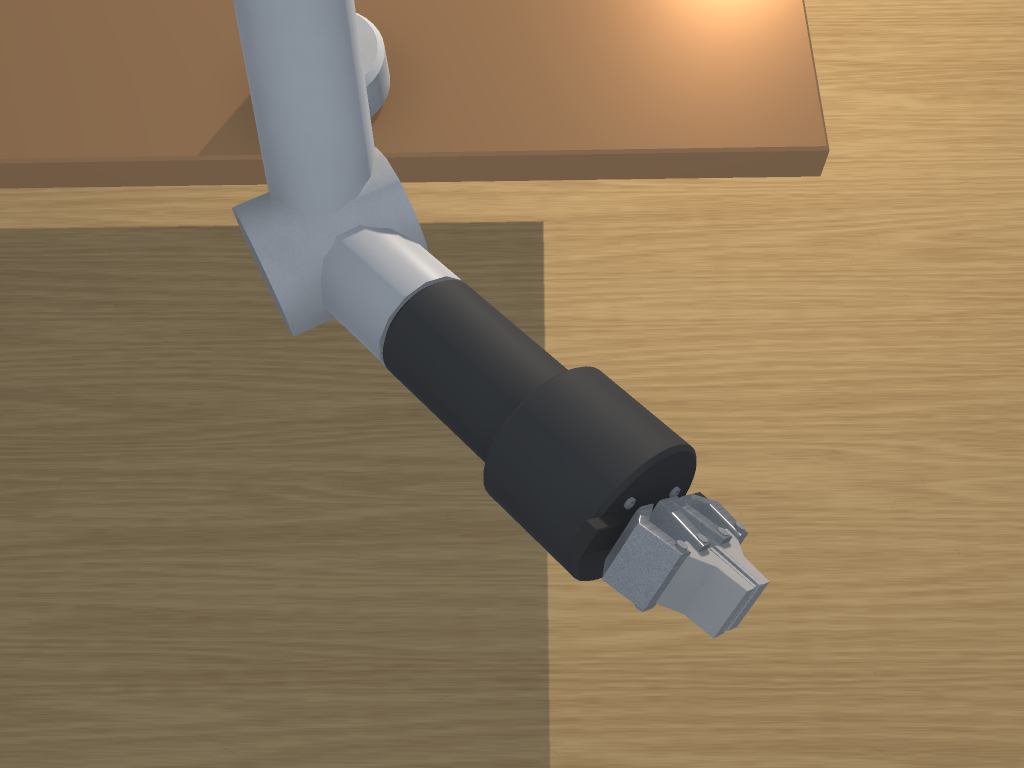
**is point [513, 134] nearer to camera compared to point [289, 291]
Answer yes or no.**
no

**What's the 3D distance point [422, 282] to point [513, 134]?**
Straight line: 27.3 cm.

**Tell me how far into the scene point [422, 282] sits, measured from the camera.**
Depth: 45.7 cm.

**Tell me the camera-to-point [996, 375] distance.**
I'd say 137.6 cm.

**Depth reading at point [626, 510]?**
Roughly 39.8 cm from the viewpoint.

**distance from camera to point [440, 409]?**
I'd estimate 44.3 cm.

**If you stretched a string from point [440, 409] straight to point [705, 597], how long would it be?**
I get 13.2 cm.

